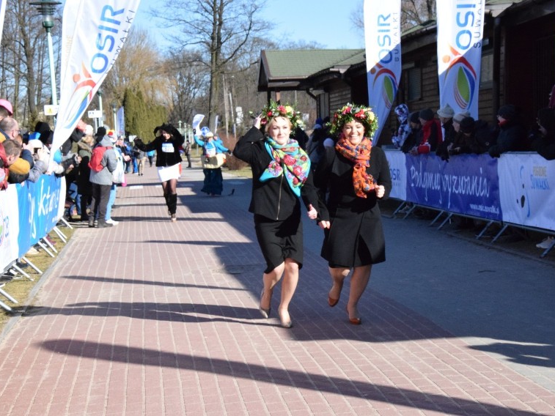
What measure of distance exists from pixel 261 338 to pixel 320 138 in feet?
44.1

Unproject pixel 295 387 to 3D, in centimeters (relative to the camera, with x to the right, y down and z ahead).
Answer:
(12, 116, 544)

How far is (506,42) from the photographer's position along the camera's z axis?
53.2 ft

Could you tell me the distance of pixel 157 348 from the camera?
21.8 feet

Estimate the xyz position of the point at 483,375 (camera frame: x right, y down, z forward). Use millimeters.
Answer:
(1349, 1097, 5497)

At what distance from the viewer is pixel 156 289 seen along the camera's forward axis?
30.9 feet

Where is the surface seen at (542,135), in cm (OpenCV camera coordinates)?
(327, -89, 1036)

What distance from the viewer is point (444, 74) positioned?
1400 centimetres

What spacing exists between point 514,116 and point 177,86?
68.4 meters

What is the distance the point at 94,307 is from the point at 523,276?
15.0 feet

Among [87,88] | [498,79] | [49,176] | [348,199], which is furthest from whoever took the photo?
[498,79]

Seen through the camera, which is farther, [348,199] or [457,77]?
[457,77]

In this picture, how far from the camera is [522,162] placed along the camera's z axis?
10.8 metres

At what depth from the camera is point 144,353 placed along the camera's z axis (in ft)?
21.3

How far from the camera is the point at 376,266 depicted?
10253 millimetres

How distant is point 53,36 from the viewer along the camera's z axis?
152 ft

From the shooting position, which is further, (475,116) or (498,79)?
(498,79)

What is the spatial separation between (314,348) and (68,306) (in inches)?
128

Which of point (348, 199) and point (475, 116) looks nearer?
point (348, 199)

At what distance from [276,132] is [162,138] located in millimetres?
9735

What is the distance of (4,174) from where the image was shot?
836cm

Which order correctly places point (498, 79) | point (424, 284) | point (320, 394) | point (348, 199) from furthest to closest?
point (498, 79), point (424, 284), point (348, 199), point (320, 394)

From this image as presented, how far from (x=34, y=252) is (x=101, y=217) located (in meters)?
3.98
